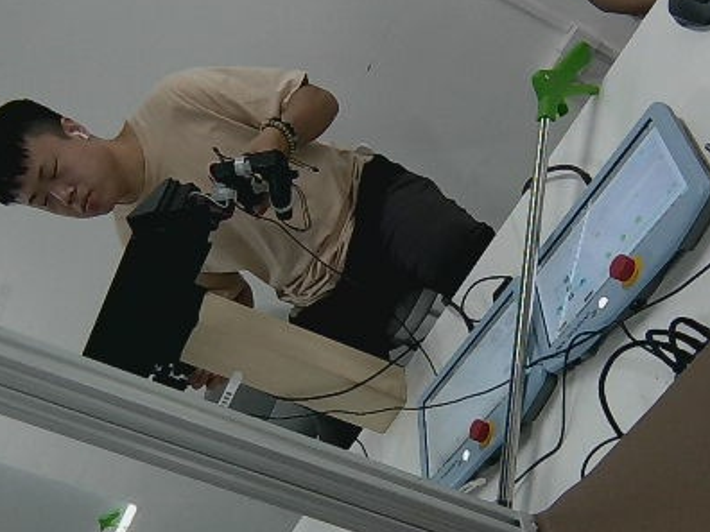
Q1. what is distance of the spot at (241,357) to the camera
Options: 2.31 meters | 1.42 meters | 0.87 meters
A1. 1.42 meters

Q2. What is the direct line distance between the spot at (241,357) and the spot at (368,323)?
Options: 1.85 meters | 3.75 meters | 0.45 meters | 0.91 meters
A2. 0.45 meters

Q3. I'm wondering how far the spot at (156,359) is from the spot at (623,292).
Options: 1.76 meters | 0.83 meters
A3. 0.83 meters

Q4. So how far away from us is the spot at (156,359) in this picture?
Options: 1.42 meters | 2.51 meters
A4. 1.42 meters

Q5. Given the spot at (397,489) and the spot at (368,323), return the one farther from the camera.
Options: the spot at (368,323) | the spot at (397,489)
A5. the spot at (368,323)

